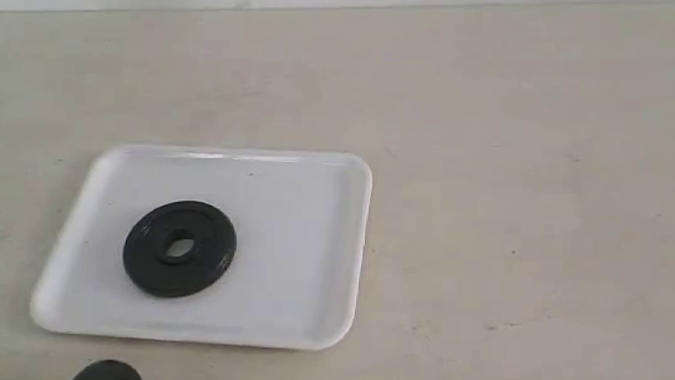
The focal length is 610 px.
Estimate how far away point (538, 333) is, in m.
0.452
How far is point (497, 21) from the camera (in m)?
0.642
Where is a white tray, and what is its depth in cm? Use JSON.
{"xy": [294, 204], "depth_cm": 53.5}
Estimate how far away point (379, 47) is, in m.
0.637
